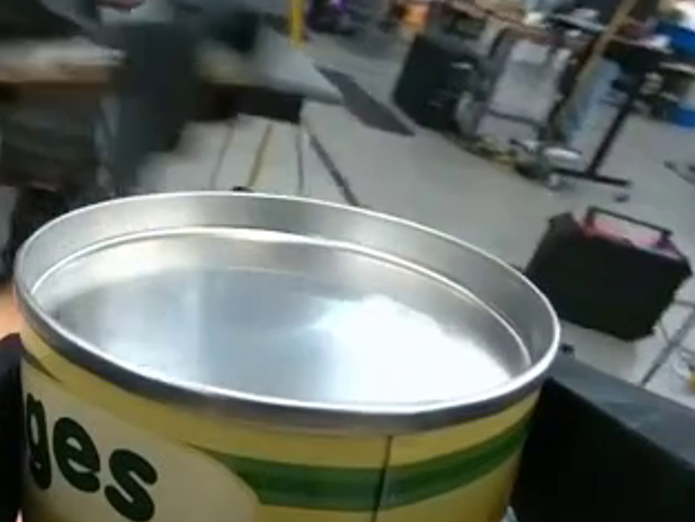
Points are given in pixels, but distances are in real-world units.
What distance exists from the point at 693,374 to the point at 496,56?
2.37 m

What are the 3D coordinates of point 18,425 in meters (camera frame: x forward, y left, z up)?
(0.086, 0.041, -0.021)

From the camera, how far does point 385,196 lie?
3.41 m

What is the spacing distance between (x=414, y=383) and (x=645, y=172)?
17.794 ft

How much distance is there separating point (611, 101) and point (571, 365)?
4.62m

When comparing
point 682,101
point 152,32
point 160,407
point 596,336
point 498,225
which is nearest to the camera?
point 160,407

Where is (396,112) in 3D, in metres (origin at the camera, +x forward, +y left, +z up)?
(4.725, -0.289, 0.949)

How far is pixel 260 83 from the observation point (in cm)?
23.9

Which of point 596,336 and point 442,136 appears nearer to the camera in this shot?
point 596,336

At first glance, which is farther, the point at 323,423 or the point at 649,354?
the point at 649,354

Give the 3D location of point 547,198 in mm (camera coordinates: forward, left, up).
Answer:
(4170, -1042, 339)

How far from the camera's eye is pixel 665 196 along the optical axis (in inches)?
189.49

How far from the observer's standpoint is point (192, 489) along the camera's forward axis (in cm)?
7.4

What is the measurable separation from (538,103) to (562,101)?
0.45 meters

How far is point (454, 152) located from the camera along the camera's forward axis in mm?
4402

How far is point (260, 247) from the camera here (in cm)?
12.4

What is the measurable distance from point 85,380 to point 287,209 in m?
0.06

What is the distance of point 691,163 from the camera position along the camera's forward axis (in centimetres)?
556.2

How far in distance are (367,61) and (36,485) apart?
5.51m

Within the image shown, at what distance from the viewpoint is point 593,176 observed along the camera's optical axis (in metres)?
4.46

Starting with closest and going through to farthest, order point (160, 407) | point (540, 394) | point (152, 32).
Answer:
point (160, 407) < point (540, 394) < point (152, 32)

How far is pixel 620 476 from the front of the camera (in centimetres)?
8.3

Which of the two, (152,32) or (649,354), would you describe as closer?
(152,32)
